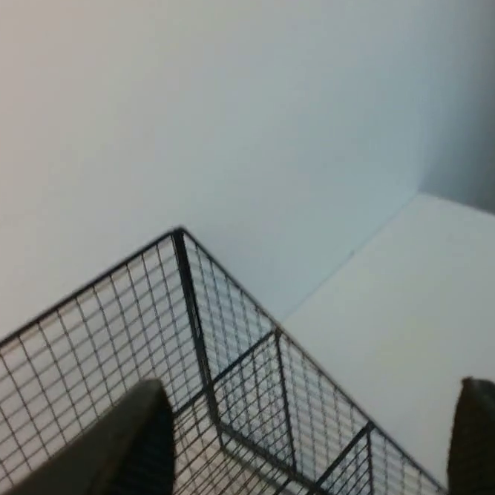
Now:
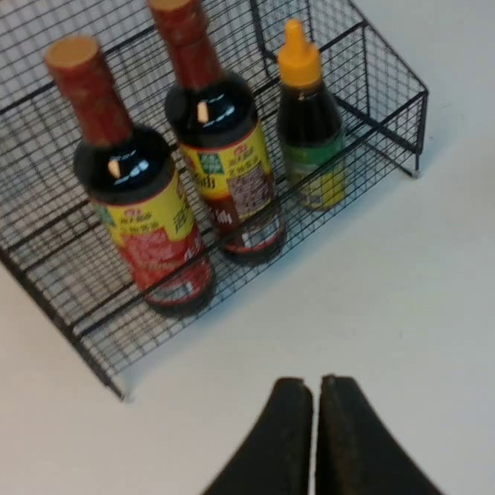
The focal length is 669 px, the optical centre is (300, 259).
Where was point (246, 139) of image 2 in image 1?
out of view
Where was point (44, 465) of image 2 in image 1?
out of view
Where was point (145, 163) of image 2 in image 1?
out of view
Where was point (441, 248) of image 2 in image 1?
out of view
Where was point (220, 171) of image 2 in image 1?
out of view
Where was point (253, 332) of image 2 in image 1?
out of view
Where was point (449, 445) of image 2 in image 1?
out of view
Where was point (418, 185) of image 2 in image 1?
out of view
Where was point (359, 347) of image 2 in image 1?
out of view
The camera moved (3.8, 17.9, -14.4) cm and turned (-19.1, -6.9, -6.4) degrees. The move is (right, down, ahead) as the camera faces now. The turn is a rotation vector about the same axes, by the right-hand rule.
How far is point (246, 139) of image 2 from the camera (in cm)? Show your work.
Same point in image 1: out of view, so can't triangulate
Estimated depth ≈ 46.1 cm
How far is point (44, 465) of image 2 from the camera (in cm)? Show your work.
Same point in image 1: out of view, so can't triangulate
Estimated depth ≈ 53.2 cm
